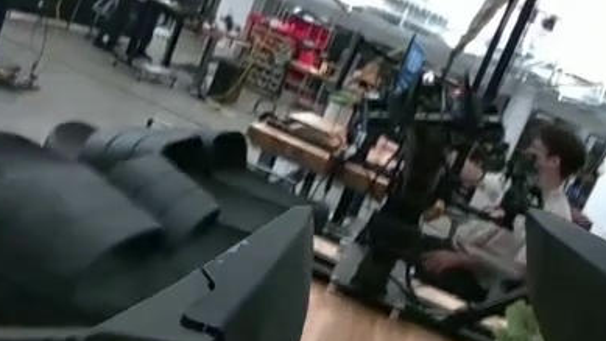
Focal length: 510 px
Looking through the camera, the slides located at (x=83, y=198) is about 301 millimetres away.
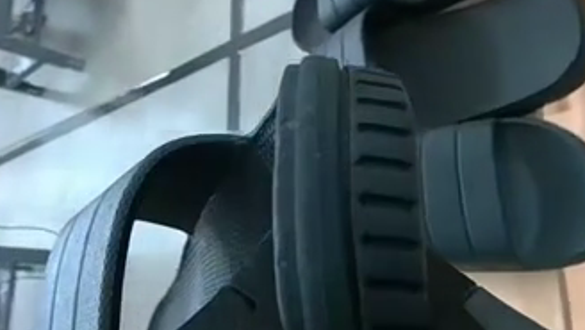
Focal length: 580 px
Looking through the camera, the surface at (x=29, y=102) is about 3968 millimetres away.
